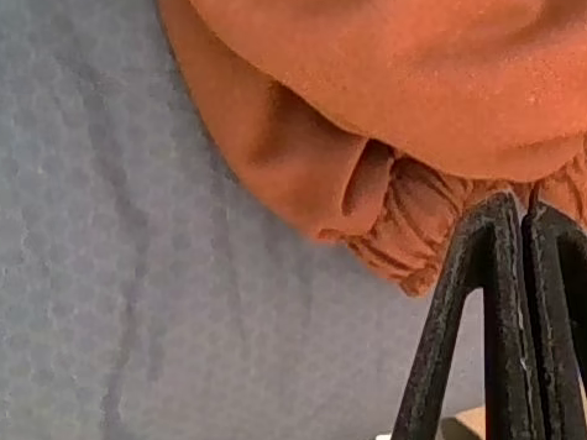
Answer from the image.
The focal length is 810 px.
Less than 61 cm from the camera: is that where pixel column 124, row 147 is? Yes
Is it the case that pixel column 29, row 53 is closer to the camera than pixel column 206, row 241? Yes
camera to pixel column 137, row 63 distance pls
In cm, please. Pixel column 137, row 63 is at a depth of 25.4 cm.
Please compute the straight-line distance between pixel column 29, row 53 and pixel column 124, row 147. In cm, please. The 3D distance between pixel column 29, row 53 and pixel column 124, row 147 comes to 3.7 cm.
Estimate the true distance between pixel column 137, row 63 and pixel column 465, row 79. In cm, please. The vector from pixel column 137, row 63 to pixel column 465, row 79 has a length of 9.8 cm.
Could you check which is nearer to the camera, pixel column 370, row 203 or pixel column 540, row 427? Comparing how far pixel column 370, row 203 and pixel column 540, row 427 are from the camera, the nearer is pixel column 540, row 427.
